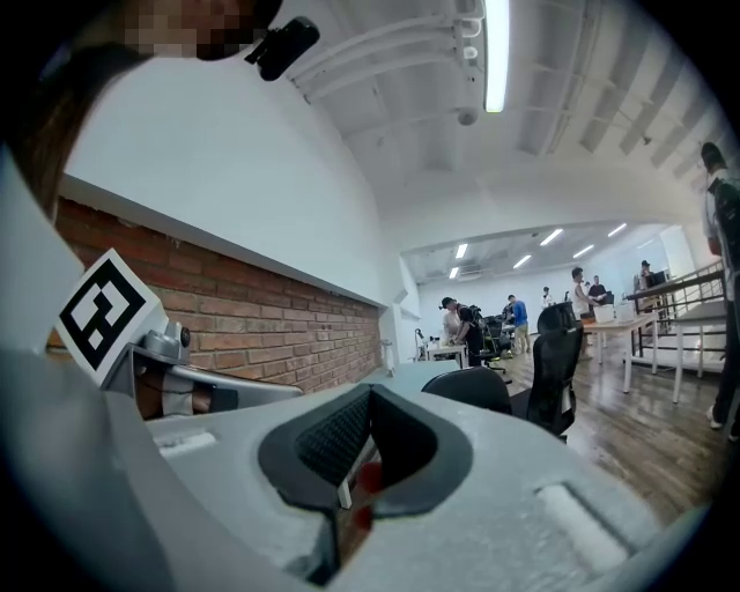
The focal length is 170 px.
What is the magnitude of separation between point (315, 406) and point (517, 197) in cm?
292.5

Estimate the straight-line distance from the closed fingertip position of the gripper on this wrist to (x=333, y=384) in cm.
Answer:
101.1

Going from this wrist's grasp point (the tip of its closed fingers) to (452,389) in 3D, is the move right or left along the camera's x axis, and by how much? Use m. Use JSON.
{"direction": "right", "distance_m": 0.326}

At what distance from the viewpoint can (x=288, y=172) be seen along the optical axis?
656 mm

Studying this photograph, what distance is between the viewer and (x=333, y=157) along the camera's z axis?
115.4cm

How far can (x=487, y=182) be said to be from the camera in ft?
6.23

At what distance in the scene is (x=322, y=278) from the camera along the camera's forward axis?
826 mm

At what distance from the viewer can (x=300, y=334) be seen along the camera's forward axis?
2.616ft

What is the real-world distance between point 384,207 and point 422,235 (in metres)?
0.70

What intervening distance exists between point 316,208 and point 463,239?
181.0 centimetres

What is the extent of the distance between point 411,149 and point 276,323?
7.798 ft

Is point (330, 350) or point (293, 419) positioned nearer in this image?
point (293, 419)

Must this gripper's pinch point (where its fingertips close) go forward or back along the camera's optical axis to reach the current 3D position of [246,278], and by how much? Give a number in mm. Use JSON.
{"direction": "forward", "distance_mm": 462}

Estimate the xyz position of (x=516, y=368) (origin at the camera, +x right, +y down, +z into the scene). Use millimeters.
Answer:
(2811, 1406, 2708)

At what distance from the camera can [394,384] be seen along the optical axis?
114.9cm

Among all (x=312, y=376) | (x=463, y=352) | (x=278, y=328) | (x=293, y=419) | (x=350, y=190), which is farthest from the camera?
(x=463, y=352)

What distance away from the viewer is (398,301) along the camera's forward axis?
2190 millimetres

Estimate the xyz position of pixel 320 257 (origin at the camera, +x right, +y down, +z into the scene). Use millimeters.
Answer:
(-261, -198, 845)

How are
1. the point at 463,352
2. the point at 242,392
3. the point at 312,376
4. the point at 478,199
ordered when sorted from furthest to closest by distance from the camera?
1. the point at 463,352
2. the point at 478,199
3. the point at 312,376
4. the point at 242,392

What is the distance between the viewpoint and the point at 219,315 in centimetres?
44.9

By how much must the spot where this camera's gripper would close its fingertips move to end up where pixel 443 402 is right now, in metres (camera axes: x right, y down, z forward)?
(0.046, 0.007, -0.022)

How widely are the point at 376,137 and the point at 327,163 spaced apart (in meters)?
0.89

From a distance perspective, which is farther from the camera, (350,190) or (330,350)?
(350,190)

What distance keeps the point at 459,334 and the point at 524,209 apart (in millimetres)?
2002

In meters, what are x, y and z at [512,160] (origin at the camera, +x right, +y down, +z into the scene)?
(2.099, -2.052, 1.781)

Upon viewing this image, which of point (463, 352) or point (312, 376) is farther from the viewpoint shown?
point (463, 352)

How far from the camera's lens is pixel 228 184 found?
38.4cm
